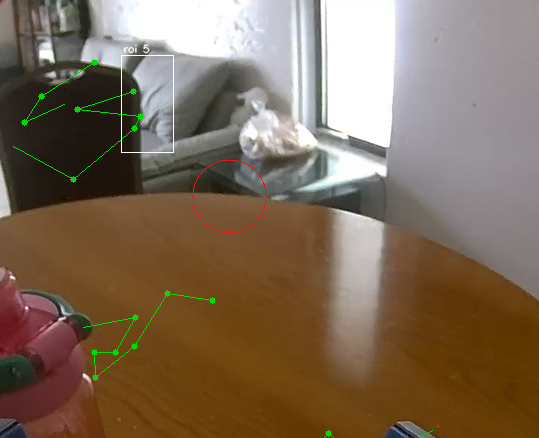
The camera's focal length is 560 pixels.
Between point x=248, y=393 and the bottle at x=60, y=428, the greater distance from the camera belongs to point x=248, y=393.
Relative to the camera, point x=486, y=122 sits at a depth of 1.597 m.
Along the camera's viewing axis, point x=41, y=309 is 0.244 m out.
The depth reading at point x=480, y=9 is 1.499 m.
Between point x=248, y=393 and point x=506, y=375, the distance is 0.237 m.
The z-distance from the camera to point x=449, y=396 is 0.441 m.
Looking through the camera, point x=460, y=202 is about 1.752 m away.
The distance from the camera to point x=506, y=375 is 0.463 m.
